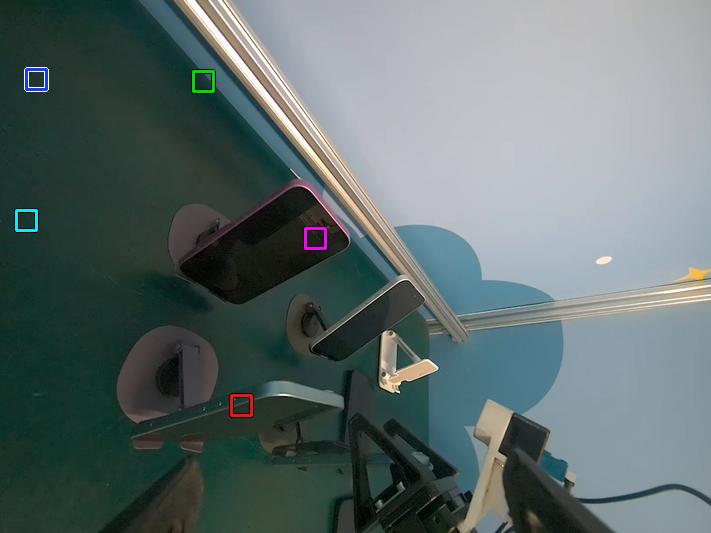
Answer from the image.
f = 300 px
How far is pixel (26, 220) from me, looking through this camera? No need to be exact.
The camera is 8 in from pixel (26, 220).
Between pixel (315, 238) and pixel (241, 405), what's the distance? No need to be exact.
About 5 in, straight-line.
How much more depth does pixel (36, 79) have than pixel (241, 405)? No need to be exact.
Just about 3 in.
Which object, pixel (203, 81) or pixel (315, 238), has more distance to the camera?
I'd go with pixel (203, 81).
